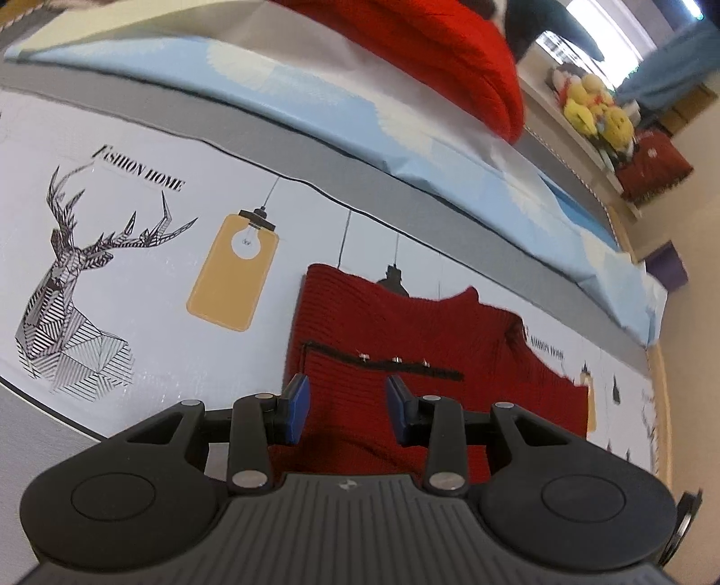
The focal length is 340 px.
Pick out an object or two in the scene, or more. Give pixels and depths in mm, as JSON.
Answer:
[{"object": "dark red knitted garment", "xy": [405, 333], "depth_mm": 335}, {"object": "black strip", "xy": [383, 364], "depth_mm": 311}]

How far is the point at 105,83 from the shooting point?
11.91 inches

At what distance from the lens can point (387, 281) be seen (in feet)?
1.245

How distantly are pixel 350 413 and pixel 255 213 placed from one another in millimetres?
221

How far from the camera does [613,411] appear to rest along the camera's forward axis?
0.526m

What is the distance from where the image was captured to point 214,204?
31.5 cm

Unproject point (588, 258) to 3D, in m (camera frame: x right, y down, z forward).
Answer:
(0.556, -0.102, 0.635)

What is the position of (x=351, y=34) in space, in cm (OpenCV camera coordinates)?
(0.0, -44.1, 42.3)

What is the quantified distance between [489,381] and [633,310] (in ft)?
2.405

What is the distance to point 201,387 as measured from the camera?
0.246m

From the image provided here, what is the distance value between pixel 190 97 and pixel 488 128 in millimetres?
522

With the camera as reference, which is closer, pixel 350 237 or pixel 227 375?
pixel 227 375

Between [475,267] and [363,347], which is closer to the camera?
[363,347]

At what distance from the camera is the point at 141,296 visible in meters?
0.249

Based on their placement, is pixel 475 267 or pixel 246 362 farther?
pixel 475 267

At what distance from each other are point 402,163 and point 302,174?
166 millimetres

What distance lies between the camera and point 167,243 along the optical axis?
276 mm

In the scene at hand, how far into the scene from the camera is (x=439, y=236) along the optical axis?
45.7 cm
